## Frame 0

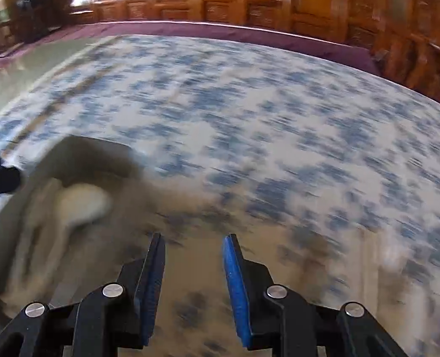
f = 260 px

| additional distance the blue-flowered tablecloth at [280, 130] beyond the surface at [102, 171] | 0.067 m |
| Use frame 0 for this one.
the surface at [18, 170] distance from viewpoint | 0.139 m |
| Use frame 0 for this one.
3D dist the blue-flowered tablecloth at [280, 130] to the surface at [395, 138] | 0.214 m |
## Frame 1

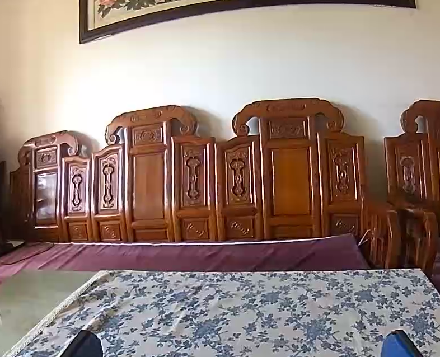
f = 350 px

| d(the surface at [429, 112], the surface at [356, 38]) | 0.499 m |
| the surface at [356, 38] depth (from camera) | 1.506 m |
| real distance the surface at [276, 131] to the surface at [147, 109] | 0.672 m |
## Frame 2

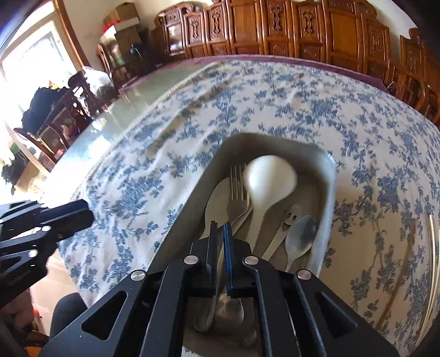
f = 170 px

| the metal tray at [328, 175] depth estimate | 0.144 m |
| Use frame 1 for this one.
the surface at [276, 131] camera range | 1.612 m |
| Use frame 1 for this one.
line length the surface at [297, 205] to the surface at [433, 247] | 0.730 m |
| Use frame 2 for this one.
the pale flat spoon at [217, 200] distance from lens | 0.173 m |
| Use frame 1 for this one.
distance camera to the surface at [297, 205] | 1.557 m |
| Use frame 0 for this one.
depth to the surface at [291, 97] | 0.414 m |
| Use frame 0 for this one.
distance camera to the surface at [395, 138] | 0.359 m |
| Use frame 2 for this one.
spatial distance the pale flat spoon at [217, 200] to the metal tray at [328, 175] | 0.118 m |
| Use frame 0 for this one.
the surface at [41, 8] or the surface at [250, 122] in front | the surface at [250, 122] |
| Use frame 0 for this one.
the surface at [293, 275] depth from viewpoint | 0.215 m |
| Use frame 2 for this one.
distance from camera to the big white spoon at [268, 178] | 0.156 m |
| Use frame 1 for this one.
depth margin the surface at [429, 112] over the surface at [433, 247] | 0.528 m |
